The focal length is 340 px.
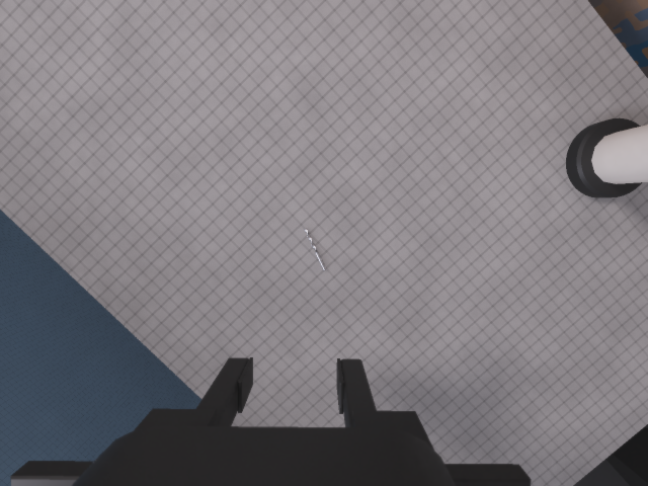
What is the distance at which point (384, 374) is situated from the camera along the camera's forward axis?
428 mm

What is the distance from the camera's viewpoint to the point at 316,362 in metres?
0.424

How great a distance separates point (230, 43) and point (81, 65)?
0.170 meters

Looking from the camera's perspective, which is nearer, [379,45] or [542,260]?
[379,45]

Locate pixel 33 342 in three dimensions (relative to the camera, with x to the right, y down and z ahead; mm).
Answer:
(-530, 182, 613)

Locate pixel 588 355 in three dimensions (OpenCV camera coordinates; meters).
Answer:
(0.341, 0.145, 0.432)

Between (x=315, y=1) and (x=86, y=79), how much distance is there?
0.897 feet

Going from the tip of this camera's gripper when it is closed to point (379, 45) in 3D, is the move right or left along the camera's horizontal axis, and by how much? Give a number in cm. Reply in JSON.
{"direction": "right", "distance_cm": 7.6}

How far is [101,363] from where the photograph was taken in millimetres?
695

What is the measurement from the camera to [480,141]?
1.308ft

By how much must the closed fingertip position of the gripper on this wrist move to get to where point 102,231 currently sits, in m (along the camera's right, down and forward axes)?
(-0.251, -0.072, 0.247)

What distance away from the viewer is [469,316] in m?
0.422

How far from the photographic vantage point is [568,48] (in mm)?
389

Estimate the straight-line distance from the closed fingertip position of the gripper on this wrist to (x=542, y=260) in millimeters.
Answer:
389

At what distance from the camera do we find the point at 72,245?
15.79 inches

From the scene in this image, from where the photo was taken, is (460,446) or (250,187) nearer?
(250,187)

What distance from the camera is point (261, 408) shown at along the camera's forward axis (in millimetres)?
429

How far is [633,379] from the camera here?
43.7 cm

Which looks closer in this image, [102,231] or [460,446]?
[102,231]

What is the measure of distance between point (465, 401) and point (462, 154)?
1.028ft

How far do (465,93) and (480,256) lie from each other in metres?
0.195

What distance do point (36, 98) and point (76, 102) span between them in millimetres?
44

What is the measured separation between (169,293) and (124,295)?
5.5 centimetres

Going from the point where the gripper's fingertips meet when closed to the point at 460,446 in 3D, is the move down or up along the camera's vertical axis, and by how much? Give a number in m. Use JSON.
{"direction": "down", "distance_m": 0.209}

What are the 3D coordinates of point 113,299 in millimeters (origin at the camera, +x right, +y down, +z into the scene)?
(-256, 69, 409)
